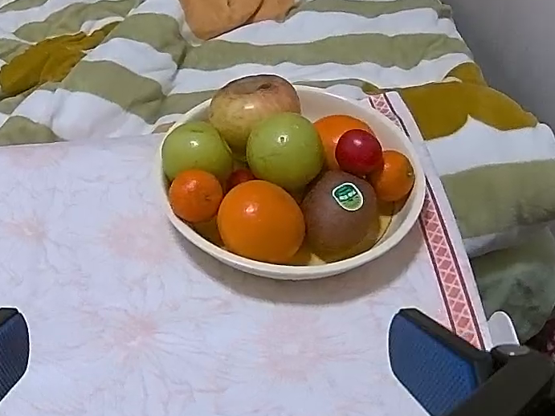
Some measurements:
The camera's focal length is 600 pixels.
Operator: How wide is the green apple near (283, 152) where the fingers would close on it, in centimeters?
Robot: 5.4 centimeters.
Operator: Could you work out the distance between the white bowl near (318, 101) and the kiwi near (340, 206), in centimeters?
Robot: 13.9 centimeters.
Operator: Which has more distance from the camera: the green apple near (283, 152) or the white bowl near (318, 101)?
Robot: The white bowl.
